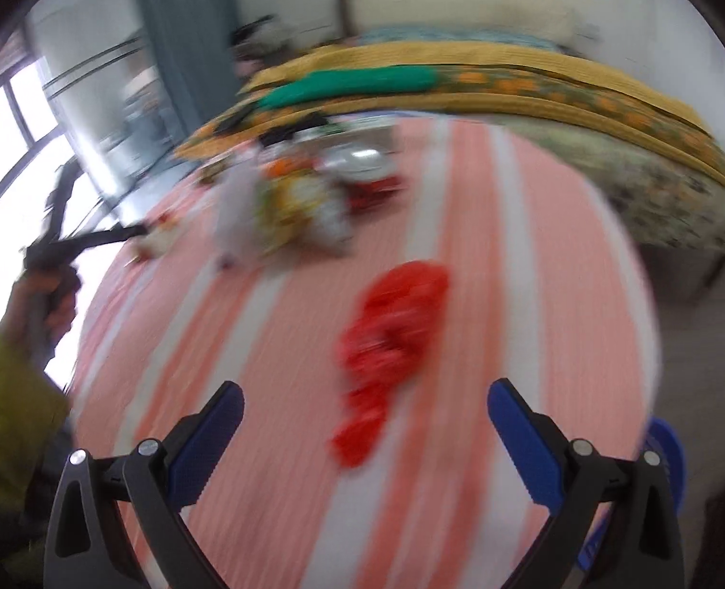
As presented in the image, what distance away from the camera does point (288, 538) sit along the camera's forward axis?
0.399ft

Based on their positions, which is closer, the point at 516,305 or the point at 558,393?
the point at 558,393

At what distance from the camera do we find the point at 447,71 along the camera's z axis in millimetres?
442

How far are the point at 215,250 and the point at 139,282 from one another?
0.124 m

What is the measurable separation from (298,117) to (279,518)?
59.9cm

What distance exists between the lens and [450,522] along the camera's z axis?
0.116m

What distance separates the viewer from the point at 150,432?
0.562ft

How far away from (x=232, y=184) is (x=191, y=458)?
230 millimetres

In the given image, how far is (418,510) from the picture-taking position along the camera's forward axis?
12.4cm

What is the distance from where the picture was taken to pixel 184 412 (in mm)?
180

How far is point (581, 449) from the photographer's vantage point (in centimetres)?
5.9

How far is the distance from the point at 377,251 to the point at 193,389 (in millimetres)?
185

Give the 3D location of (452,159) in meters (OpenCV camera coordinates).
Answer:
(0.108, -0.163, 0.317)

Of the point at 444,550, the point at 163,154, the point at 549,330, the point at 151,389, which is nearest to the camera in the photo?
the point at 444,550

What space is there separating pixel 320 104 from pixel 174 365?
51.1cm

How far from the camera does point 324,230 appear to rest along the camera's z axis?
23.2 centimetres

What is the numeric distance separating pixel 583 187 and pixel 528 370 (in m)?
0.253

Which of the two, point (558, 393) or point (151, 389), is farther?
point (151, 389)

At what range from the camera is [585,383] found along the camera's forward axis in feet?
0.471

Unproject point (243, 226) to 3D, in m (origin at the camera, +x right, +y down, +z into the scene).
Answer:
(-0.091, -0.052, 0.209)

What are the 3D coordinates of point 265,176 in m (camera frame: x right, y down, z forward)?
(-0.085, -0.104, 0.235)

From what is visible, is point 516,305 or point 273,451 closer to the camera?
point 273,451

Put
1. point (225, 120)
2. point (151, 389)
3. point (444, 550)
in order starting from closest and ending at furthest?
1. point (444, 550)
2. point (151, 389)
3. point (225, 120)
